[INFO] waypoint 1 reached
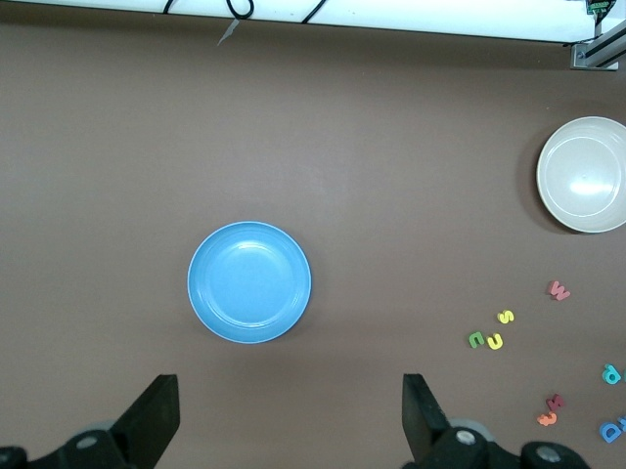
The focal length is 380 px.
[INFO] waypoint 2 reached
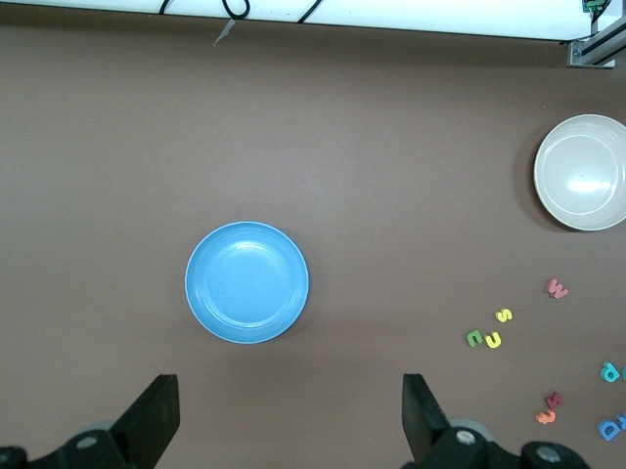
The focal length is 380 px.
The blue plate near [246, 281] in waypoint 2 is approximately 0.200 m in width.
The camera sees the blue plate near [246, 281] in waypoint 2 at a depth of 0.627 m.
